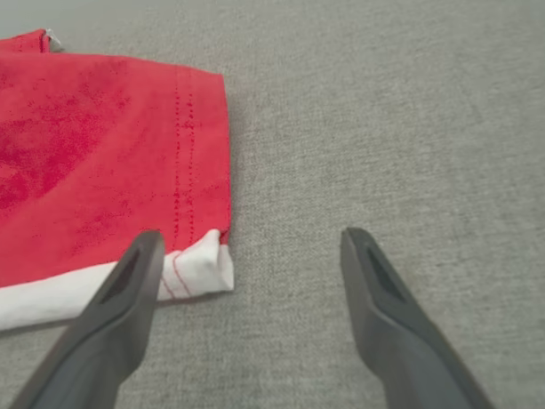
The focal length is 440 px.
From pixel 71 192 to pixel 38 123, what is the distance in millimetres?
34

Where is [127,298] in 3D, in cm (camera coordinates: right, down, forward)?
(-2.8, 1.8, 8.3)

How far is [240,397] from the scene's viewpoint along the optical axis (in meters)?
0.10

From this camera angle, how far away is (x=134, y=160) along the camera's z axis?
15.3 centimetres

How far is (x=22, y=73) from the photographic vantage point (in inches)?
6.63

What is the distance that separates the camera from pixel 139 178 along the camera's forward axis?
15.0 centimetres

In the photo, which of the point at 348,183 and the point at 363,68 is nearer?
the point at 348,183

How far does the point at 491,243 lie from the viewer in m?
0.11

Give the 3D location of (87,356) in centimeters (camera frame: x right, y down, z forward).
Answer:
(-3.1, 2.5, 7.0)

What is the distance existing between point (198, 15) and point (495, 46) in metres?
0.16

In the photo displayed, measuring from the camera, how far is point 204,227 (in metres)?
0.13

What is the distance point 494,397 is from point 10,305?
0.13m

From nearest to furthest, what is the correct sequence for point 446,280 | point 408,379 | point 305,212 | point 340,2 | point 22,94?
point 408,379
point 446,280
point 305,212
point 22,94
point 340,2

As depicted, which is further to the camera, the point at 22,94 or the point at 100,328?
the point at 22,94

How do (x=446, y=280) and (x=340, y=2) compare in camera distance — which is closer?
(x=446, y=280)

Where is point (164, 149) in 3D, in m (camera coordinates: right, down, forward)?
(-0.038, -0.019, 0.152)

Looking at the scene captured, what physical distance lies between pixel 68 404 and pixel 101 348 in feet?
0.04

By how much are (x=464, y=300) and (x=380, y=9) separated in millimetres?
144

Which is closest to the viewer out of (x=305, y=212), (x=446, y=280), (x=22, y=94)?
(x=446, y=280)

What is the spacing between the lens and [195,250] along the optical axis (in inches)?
4.77

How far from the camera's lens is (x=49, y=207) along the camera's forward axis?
0.502ft

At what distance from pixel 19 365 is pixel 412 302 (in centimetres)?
11.3

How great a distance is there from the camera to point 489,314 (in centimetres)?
10.0
